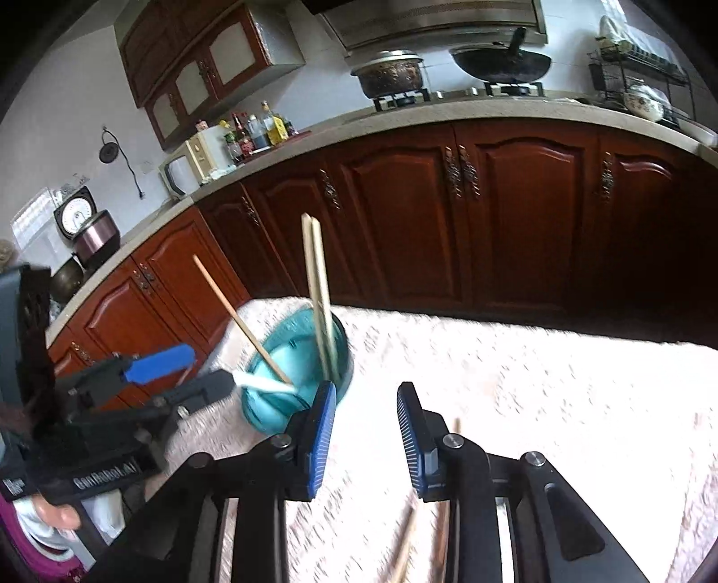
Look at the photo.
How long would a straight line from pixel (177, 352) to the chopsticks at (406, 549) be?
About 25.8 cm, straight-line.
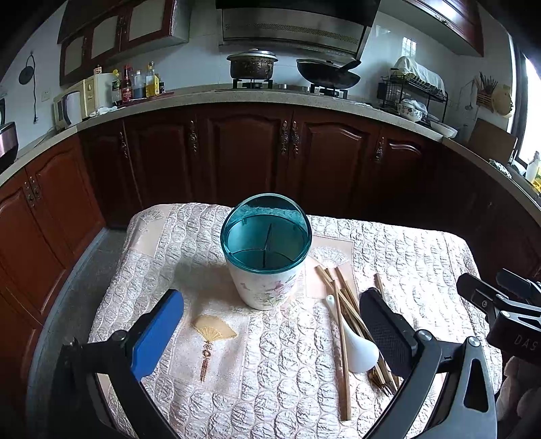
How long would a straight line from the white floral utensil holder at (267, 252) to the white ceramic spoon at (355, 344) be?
About 19.3 cm, straight-line.
